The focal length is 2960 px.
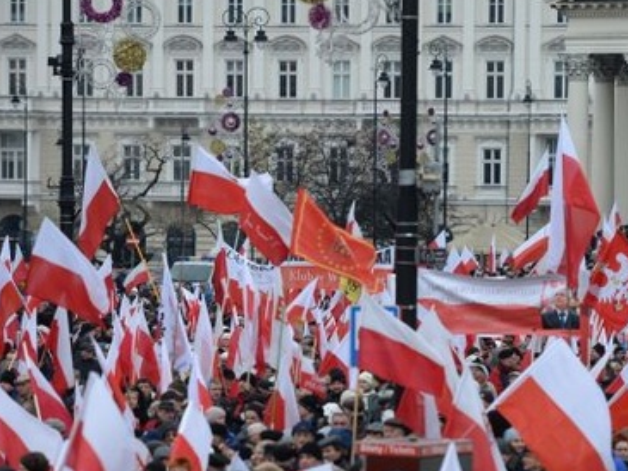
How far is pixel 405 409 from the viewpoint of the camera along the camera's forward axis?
18.0 metres

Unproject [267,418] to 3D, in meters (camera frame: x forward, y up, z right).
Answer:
(20.88, -1.29, -0.33)

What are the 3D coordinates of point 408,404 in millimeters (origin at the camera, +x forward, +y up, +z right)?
(18032, -1035, 578)

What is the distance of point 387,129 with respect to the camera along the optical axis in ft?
257

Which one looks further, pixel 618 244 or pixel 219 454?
pixel 618 244

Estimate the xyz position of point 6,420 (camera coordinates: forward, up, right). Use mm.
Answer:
(17445, -1089, -1813)

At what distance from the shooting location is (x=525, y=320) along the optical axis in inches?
1009

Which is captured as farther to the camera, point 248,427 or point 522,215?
point 522,215

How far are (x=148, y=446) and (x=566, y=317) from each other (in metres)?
7.96

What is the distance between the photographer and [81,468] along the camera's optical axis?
14444 millimetres

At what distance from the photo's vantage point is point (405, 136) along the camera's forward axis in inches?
786

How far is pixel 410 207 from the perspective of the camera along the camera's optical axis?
19883mm

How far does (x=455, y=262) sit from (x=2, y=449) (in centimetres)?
2125

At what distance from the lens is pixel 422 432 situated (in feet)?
59.0

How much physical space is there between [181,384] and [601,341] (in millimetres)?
8055

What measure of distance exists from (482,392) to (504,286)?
3.89 m

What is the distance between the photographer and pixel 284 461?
17344 mm

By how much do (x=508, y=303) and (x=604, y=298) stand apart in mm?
1408

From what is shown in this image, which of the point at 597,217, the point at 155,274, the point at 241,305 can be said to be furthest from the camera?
the point at 155,274

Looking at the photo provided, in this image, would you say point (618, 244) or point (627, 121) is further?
point (627, 121)

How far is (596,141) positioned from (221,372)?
159ft

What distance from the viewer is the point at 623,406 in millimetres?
20293

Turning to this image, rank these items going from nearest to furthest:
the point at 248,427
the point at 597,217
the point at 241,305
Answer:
the point at 248,427 < the point at 597,217 < the point at 241,305
